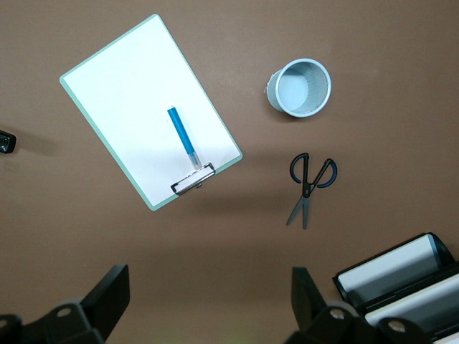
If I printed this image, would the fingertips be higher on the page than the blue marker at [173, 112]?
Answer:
No.
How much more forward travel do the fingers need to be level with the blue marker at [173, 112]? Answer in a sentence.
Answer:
The fingertips would come level with the blue marker at [173, 112] after a forward move of 37.5 cm.
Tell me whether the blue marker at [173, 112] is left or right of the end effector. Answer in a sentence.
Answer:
To line up with the blue marker at [173, 112], the gripper must shift left.
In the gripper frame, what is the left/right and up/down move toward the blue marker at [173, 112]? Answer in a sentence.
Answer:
The alignment correction needed for the blue marker at [173, 112] in gripper coordinates is 9.5 cm left and 13.1 cm up.
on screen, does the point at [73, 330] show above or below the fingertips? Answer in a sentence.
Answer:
The point at [73, 330] appears below the fingertips in the image.
